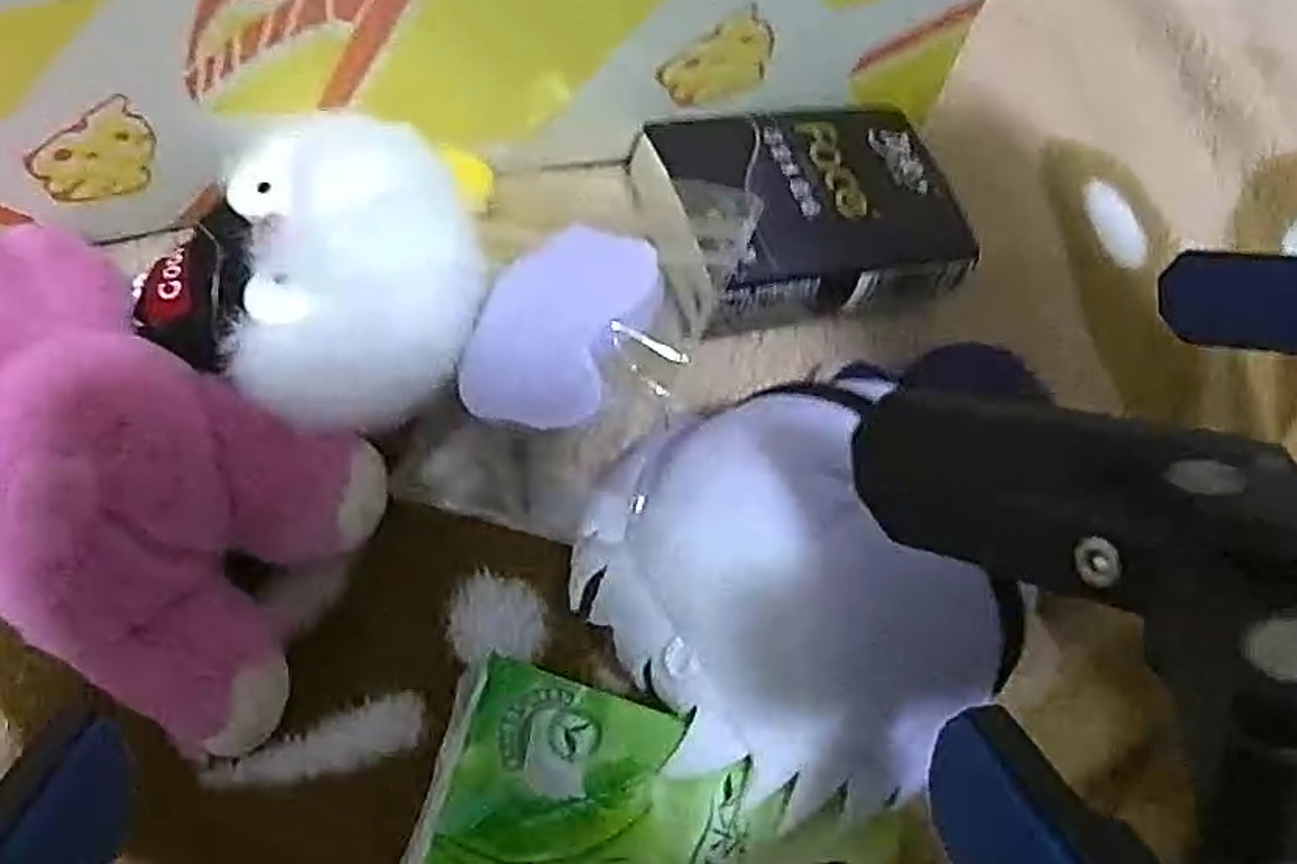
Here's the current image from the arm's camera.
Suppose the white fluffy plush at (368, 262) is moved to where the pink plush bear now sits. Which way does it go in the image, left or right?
left
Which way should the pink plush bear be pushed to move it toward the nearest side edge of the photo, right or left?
left
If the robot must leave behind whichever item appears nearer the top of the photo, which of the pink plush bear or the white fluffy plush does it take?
the pink plush bear
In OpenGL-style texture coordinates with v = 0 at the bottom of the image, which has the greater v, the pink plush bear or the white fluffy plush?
the white fluffy plush
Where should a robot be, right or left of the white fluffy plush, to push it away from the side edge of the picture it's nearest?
left
